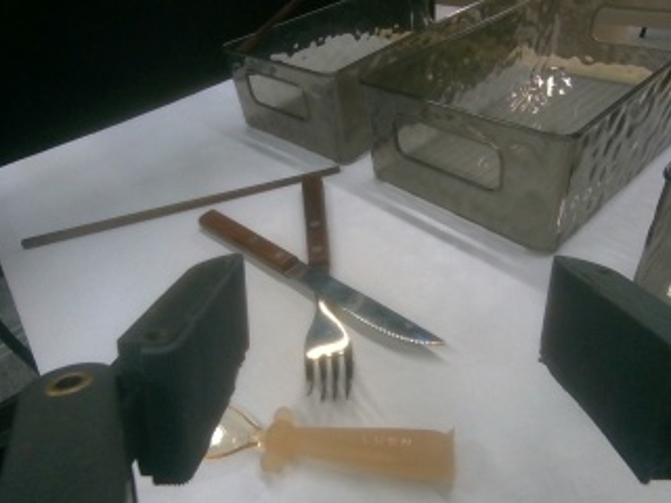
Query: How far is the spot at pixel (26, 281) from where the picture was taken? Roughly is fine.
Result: about 0.32 m
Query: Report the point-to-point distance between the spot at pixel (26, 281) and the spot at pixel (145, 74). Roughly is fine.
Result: about 0.91 m
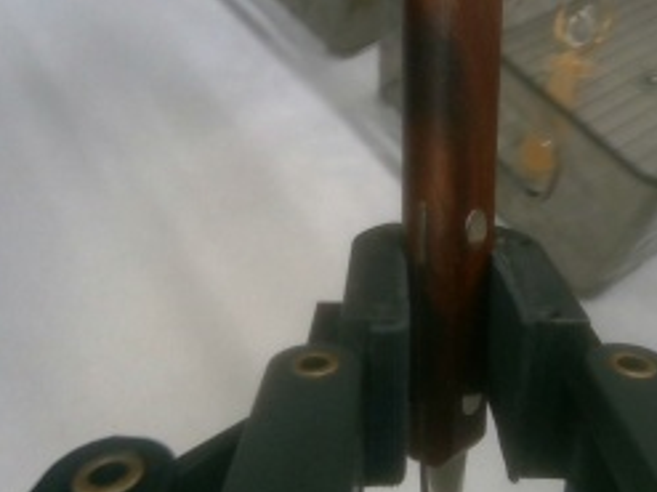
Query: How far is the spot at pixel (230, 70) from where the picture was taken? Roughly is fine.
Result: about 0.31 m
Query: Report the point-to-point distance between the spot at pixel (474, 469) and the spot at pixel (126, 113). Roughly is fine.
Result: about 0.23 m
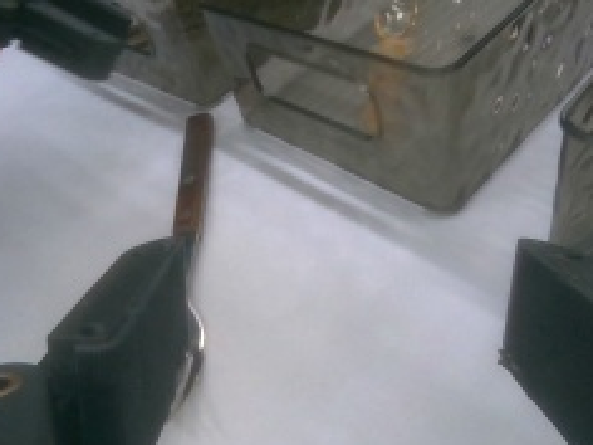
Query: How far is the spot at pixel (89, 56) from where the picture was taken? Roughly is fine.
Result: about 0.25 m
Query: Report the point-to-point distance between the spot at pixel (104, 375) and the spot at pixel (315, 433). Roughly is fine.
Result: about 0.14 m
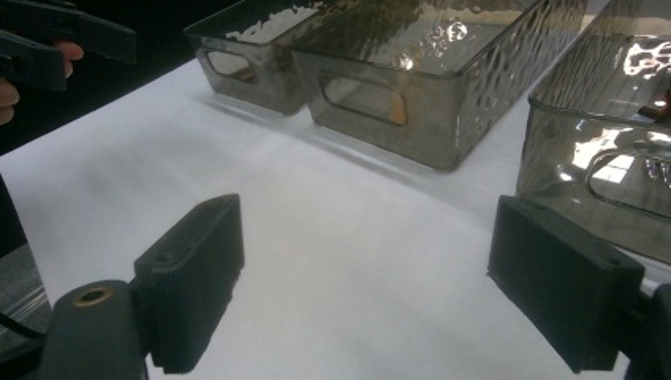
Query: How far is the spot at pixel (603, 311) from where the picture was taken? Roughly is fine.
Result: about 0.06 m
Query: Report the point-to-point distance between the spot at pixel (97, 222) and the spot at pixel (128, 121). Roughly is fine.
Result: about 0.18 m
